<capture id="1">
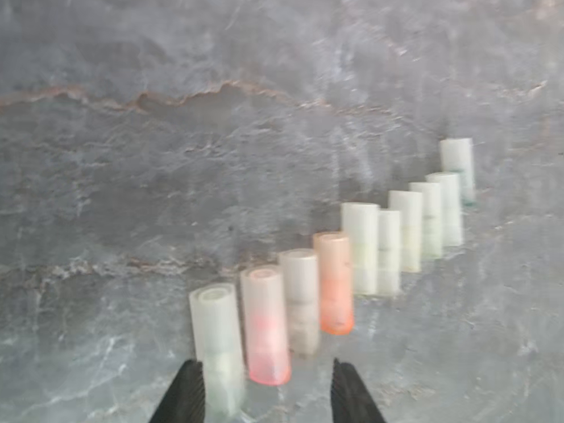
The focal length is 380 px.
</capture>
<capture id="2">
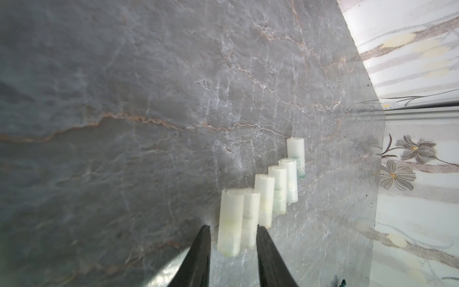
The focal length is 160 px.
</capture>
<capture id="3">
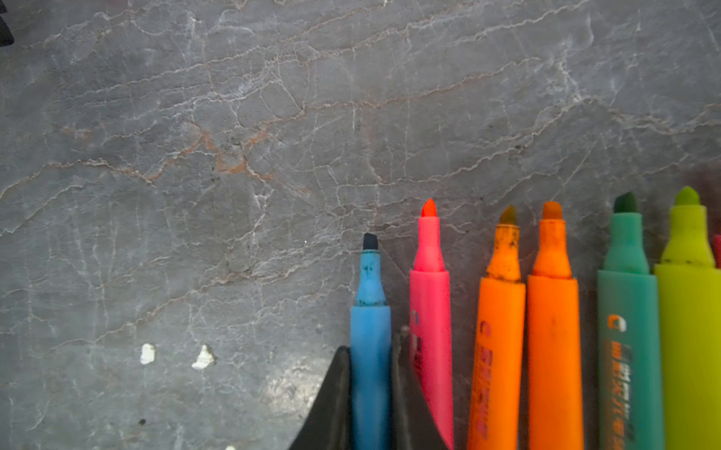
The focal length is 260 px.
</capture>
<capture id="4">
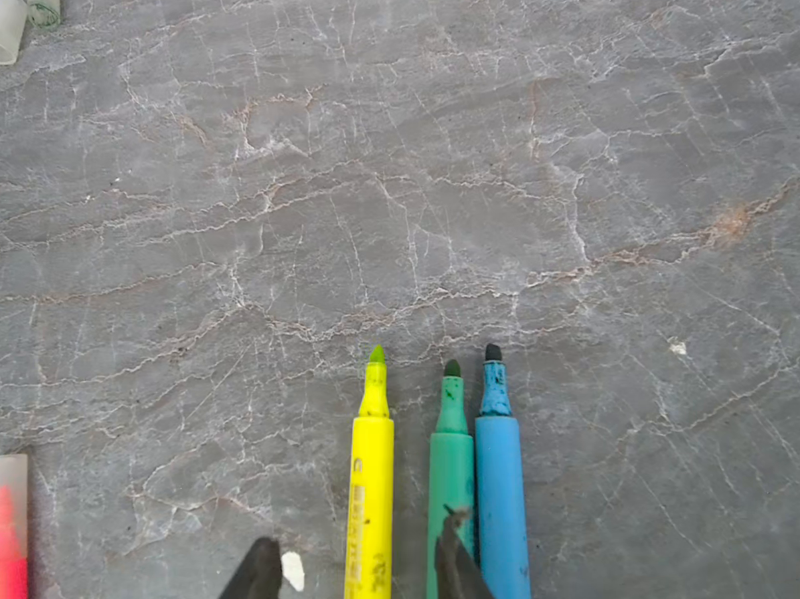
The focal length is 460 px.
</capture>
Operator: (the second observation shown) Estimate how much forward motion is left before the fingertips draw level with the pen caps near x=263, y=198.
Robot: 2.9 cm
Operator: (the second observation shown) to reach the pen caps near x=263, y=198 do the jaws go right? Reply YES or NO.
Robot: YES
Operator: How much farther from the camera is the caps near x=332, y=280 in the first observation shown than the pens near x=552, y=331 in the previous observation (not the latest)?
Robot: 6.4 cm
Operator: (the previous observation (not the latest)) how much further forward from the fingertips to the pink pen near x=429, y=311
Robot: 0.7 cm
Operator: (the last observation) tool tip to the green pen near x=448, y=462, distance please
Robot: 6.9 cm
